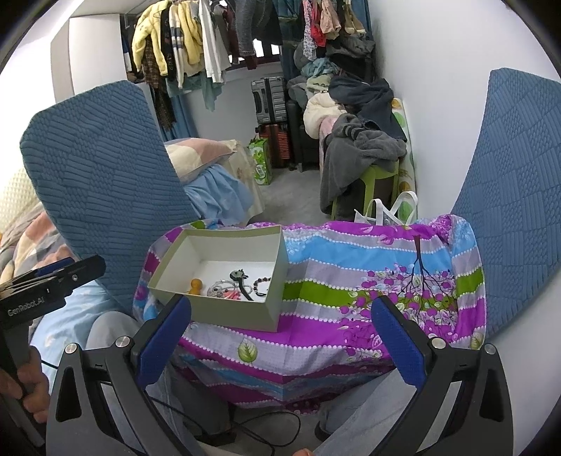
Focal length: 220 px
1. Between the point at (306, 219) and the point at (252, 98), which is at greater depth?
point at (252, 98)
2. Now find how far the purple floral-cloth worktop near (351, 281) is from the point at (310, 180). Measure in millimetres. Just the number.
1358
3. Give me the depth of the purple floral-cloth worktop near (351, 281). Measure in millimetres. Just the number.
432
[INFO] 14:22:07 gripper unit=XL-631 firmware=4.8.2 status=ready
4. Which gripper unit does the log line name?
The log line names gripper unit XL-631.
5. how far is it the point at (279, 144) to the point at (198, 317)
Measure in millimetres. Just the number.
1672
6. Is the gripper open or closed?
The gripper is open, with its jaws spread apart.
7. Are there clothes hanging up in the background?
Yes, there are.
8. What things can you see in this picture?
Open box with small items, striped floral cloth, hanging clothes, clothes pile, suitcase, bed, gripper, a hand
